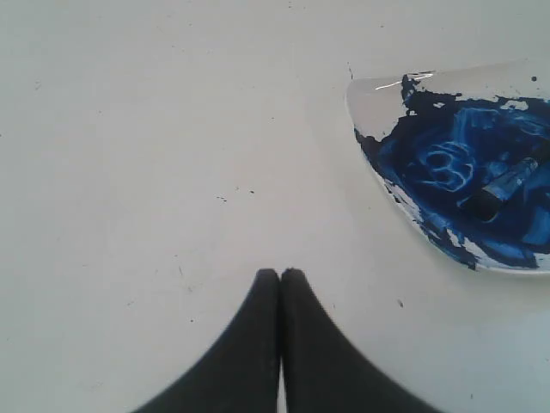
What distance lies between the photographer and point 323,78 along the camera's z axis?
1.485 ft

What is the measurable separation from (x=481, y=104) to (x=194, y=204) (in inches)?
11.36

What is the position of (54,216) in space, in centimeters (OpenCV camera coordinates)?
(-16.0, 2.1, 31.0)

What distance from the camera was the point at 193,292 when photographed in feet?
0.868

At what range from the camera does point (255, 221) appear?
307 mm

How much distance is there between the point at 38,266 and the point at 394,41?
0.444 m

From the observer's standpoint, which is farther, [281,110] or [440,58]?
[440,58]

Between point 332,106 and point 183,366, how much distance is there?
0.277m

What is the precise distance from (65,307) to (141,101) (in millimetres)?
225

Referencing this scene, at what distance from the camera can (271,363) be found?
7.3 centimetres

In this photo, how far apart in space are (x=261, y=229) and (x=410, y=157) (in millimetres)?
142

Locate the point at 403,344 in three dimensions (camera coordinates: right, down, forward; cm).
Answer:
(7.3, 8.9, 24.2)

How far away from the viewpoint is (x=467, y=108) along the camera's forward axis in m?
0.403

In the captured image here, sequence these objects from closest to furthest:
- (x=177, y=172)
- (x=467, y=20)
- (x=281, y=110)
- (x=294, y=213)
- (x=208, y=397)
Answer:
1. (x=208, y=397)
2. (x=294, y=213)
3. (x=177, y=172)
4. (x=281, y=110)
5. (x=467, y=20)

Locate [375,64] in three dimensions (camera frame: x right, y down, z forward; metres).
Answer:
(0.114, -0.137, 0.475)

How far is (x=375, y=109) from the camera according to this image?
39.2 centimetres

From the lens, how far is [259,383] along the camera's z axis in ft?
0.217

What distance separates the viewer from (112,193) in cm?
32.7

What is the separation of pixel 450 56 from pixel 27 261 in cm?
46.5

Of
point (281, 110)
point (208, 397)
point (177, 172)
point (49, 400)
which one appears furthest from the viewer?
point (281, 110)

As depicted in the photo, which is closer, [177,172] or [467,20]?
[177,172]

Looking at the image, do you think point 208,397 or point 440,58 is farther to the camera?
point 440,58

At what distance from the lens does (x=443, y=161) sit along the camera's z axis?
1.141 feet
